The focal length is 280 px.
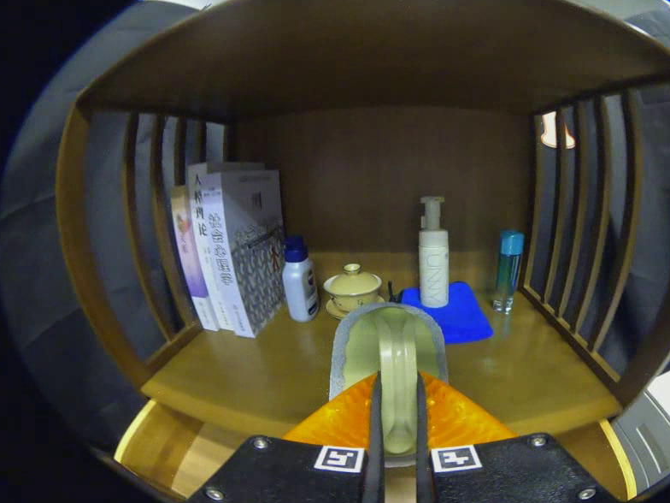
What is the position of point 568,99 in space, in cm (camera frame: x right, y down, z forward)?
(28.3, -23.7, 21.2)

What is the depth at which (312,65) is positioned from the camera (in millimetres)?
229

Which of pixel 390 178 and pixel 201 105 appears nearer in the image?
pixel 201 105

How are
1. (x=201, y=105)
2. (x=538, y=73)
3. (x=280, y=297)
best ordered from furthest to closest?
(x=280, y=297) > (x=201, y=105) > (x=538, y=73)

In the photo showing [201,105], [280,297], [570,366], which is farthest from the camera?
[280,297]

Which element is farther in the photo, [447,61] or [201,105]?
[201,105]

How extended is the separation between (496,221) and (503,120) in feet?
0.676

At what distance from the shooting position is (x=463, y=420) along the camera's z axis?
0.076 metres

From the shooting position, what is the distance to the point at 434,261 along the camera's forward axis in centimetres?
36.9

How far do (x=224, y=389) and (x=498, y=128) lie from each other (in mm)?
576

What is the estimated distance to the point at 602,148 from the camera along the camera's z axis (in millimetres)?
170

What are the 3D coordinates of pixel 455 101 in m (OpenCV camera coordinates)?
(0.166, -0.263, 0.335)

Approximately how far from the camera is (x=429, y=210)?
14.57 inches

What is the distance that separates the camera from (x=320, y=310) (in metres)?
0.435

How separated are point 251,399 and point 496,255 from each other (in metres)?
0.449

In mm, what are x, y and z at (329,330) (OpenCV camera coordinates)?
(-11, 126, 379)

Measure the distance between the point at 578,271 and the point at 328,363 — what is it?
13.31 inches

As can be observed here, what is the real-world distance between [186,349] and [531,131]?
65.7 centimetres

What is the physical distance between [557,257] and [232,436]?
0.471 m

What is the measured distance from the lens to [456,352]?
0.291 m

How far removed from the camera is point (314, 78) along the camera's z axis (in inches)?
10.55

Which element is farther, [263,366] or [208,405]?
[263,366]

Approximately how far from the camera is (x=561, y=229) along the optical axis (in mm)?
287
